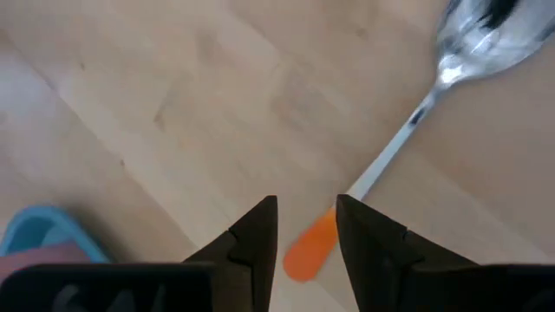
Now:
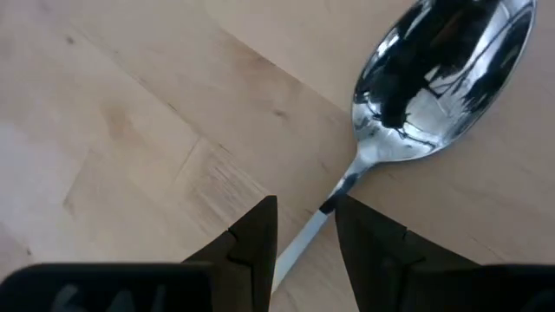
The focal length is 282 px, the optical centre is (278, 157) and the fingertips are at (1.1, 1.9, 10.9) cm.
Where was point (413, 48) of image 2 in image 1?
out of view
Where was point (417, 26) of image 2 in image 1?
out of view
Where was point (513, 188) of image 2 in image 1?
out of view
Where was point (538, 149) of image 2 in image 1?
out of view
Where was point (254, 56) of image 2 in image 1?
out of view
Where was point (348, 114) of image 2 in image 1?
[432, 36]
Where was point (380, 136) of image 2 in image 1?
[466, 52]
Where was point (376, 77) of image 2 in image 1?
out of view
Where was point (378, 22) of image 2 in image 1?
out of view
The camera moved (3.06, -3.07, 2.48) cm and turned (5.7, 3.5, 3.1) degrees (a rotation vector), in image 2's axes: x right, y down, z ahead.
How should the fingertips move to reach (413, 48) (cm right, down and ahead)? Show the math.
Match in image 1: out of view, so can't triangulate
Depth by eye ≈ 9.2 cm
Right of the camera = (x − centre x) × depth ÷ focal length = (413 − 278) × 9.2 ÷ 282 = 4.4 cm
Down from the camera = (y − centre y) × depth ÷ focal length = (48 − 157) × 9.2 ÷ 282 = -3.6 cm
From the fingertips = (right, down, depth) − fingertips = (4.4, -3.6, 9.2) − (1.1, 1.9, 10.9) = (3.3, -5.5, -1.7) cm
Between the fingers? no
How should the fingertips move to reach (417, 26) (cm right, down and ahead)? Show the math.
Match in image 1: out of view, so can't triangulate
Depth by eye ≈ 9.1 cm
Right of the camera = (x − centre x) × depth ÷ focal length = (417 − 278) × 9.1 ÷ 282 = 4.5 cm
Down from the camera = (y − centre y) × depth ÷ focal length = (26 − 157) × 9.1 ÷ 282 = -4.2 cm
From the fingertips = (right, down, depth) − fingertips = (4.5, -4.2, 9.1) − (1.1, 1.9, 10.9) = (3.4, -6.1, -1.8) cm
Between the fingers? no
